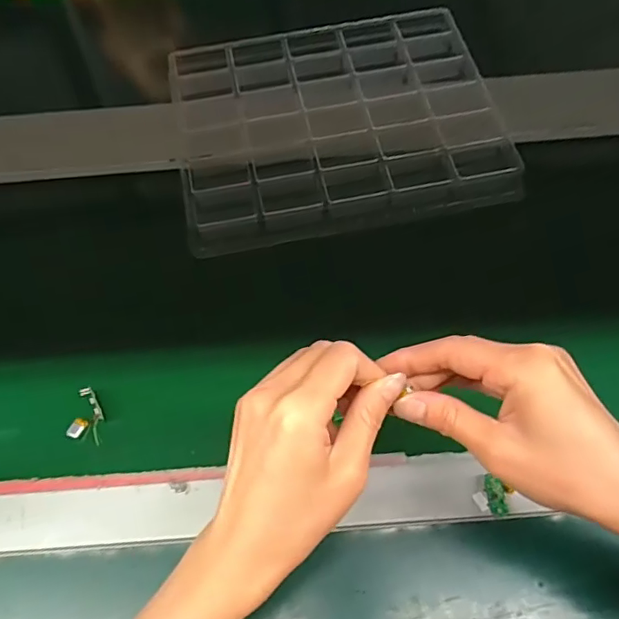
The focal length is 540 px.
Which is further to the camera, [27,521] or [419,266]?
[419,266]

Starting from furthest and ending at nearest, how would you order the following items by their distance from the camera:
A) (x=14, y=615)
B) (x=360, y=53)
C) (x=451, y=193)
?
(x=360, y=53) > (x=451, y=193) > (x=14, y=615)

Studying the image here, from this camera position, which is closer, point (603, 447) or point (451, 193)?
point (603, 447)

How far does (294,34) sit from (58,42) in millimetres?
442

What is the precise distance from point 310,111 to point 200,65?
0.408ft

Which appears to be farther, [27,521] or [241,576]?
[27,521]

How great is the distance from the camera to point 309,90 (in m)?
0.544

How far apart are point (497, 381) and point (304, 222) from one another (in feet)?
0.912

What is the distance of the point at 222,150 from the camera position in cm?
50.5

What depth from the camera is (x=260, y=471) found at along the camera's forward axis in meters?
0.235

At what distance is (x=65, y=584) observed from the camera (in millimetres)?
334

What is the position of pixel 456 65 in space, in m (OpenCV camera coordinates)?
(0.145, -0.236, 0.564)

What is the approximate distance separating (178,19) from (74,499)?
42.58 inches

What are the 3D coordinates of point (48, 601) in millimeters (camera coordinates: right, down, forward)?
(-167, 189, 329)

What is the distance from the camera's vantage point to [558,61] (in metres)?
1.145

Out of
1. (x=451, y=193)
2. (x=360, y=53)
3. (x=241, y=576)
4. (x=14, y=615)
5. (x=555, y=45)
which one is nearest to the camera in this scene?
(x=241, y=576)

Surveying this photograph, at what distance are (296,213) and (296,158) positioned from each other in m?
0.054

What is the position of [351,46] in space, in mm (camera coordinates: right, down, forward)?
(42, -257, 571)

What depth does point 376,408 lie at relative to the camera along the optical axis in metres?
0.265

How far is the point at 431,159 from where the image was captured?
19.69 inches

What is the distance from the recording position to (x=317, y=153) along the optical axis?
502 millimetres

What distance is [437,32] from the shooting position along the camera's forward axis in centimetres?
57.9

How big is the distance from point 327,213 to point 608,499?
32.9cm
